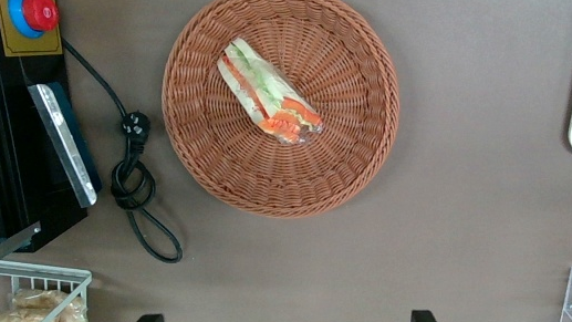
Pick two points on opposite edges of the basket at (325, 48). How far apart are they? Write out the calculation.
True size ≈ 29.3 cm
Edges: (163, 100), (397, 100)
Size in pixels = 397 − 163 = 234 px
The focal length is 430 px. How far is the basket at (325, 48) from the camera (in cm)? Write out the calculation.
Depth = focal length × true size / size in pixels = 430 × 29.3 / 234 = 53.8 cm
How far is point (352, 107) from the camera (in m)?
0.57
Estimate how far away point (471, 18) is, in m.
0.56
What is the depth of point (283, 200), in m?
0.57
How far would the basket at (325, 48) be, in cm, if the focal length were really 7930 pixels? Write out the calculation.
Depth = focal length × true size / size in pixels = 7930 × 29.3 / 234 = 992.9 cm
